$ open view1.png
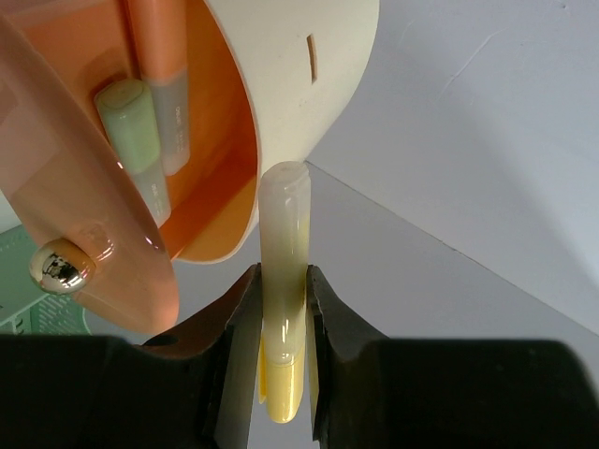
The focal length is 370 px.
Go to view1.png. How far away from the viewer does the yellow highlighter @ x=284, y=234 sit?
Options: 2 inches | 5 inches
5 inches
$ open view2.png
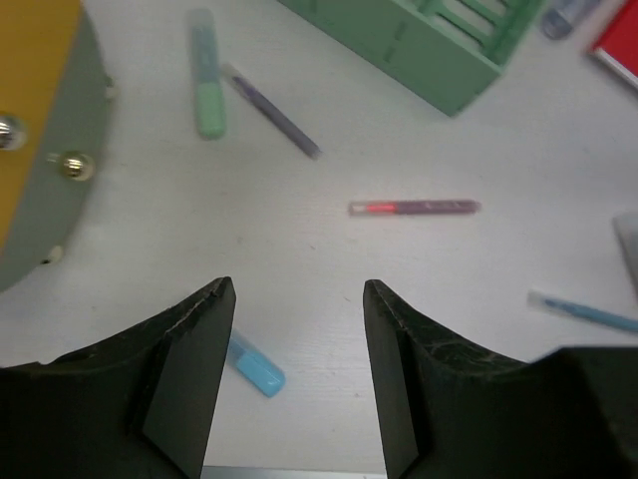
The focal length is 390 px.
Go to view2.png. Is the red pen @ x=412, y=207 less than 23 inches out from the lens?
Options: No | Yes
Yes
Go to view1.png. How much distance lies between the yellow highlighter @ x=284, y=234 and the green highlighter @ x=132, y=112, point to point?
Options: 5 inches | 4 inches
4 inches
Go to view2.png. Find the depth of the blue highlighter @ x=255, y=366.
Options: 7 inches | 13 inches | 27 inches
13 inches
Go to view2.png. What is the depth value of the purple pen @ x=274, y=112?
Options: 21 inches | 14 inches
14 inches
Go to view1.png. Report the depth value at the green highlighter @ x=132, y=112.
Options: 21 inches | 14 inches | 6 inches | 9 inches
6 inches
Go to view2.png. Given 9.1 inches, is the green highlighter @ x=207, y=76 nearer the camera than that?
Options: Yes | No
No
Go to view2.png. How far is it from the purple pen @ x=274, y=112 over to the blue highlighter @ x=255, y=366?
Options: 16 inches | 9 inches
9 inches
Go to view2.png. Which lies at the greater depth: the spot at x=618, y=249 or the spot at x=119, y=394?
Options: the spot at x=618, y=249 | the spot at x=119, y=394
the spot at x=618, y=249
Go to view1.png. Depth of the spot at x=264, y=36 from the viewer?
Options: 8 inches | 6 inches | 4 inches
6 inches
